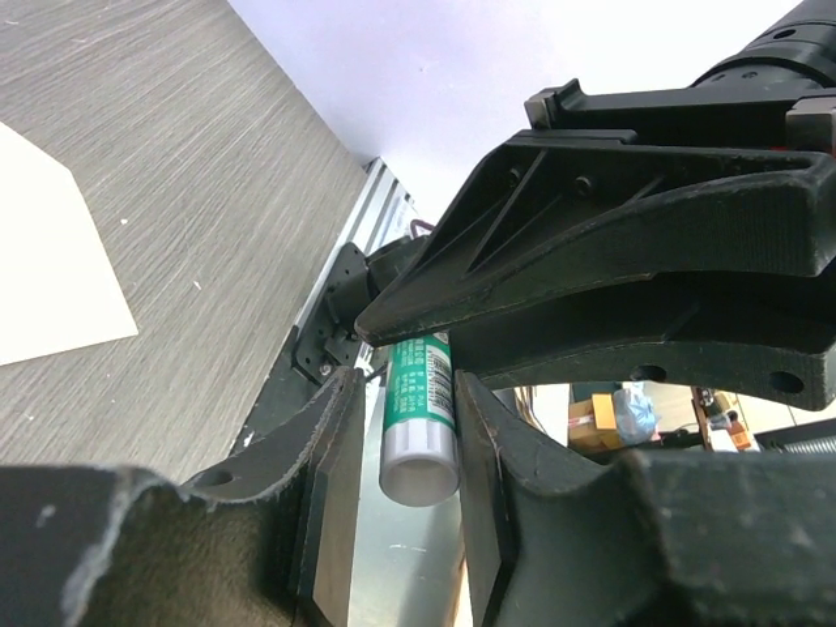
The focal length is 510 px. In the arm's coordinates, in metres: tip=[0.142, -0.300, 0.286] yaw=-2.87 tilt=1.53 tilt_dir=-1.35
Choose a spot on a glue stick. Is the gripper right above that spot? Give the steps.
Glue stick: at (419, 463)
Spot straight below the gripper: (407, 379)
Gap right in the picture ~ -0.011 m, ignoring height (the point only appears right of the landing spot because of the viewpoint)
Gap up in the picture ~ -0.031 m
Picture right, in the arm's axes = (cos(yaw), sin(yaw)) = (cos(-2.87), sin(-2.87)) = (-0.963, -0.268)
Picture up, in the arm's axes = (-sin(yaw), cos(yaw)) = (0.268, -0.963)
Move = gap right * picture right + gap up * picture up = -0.011 * (-0.963, -0.268) + (-0.031) * (0.268, -0.963) = (0.002, 0.033) m
Target = tip + move = (0.142, -0.300) + (0.002, 0.033) = (0.144, -0.267) m
Distance to move = sqrt(0.002**2 + 0.033**2) = 0.033 m
Lined up (within 0.02 m)? 0.033 >= 0.02, so no
